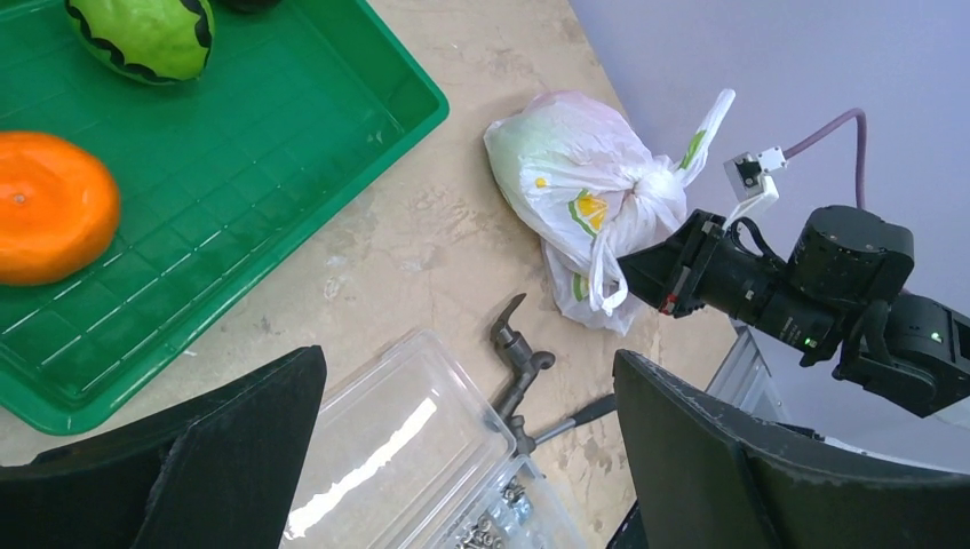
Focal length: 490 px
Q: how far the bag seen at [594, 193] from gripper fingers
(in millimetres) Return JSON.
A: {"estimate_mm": 408}
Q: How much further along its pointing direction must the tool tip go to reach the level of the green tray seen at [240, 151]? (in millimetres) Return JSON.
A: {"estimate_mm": 252}
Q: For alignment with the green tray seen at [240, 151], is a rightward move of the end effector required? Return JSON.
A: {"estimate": false}
